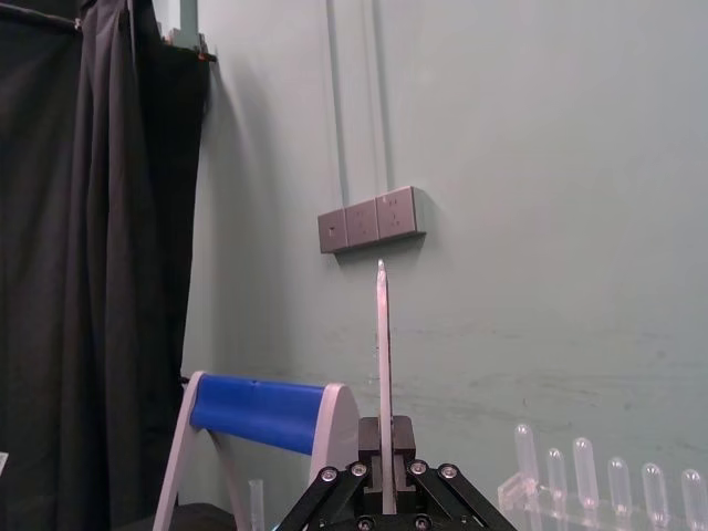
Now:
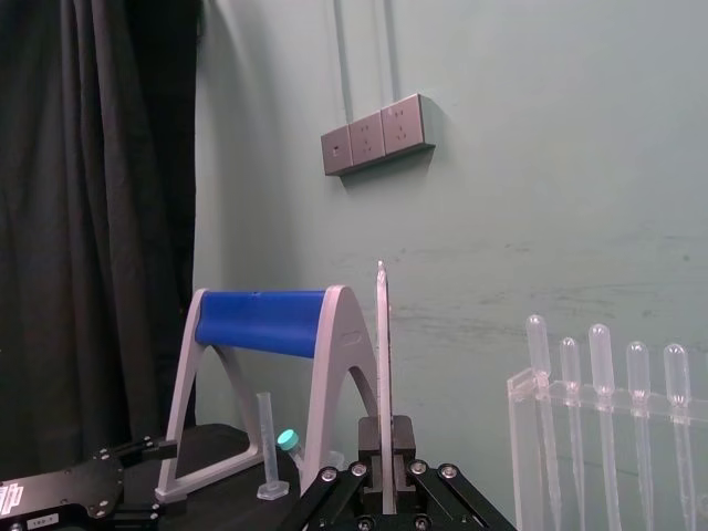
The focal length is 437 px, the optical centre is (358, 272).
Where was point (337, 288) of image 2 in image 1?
[336, 386]
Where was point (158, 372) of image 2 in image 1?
[144, 445]
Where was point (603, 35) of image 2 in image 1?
[577, 149]
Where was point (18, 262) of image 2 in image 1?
[9, 328]
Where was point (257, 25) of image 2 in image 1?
[260, 109]
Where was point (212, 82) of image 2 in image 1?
[215, 156]
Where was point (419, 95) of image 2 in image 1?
[412, 187]
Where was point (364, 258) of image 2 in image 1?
[356, 334]
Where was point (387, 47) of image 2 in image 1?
[382, 140]
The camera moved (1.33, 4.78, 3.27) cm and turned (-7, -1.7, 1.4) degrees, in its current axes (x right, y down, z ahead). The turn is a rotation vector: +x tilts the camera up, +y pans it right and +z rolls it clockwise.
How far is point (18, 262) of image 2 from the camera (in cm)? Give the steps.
In image 1: (9, 328)
Lens distortion: small
With the camera's turn undone = (9, 328) rotated by (7, 1.7, -1.4) degrees = (34, 282)
Shift in y = 282 − 262 = 20 px
Pixels from centre = 282 − 272 = 10 px
Depth = (focal length × move down − pixels from centre × move ahead) / shift = (437 × 4.78 − 10 × 3.27) / 20 = (2088.86 − 32.7) / 20 = 2056.16 / 20 = 102.8 cm
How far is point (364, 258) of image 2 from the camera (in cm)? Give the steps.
In image 1: (356, 334)
Lens distortion: small
With the camera's turn undone = (356, 334) rotated by (7, 1.7, -1.4) degrees = (370, 280)
Shift in y = 280 − 258 = 22 px
Pixels from centre = 280 − 272 = 8 px
Depth = (focal length × move down − pixels from centre × move ahead) / shift = (437 × 4.78 − 8 × 3.27) / 22 = (2088.86 − 26.16) / 22 = 2062.7 / 22 = 93.8 cm
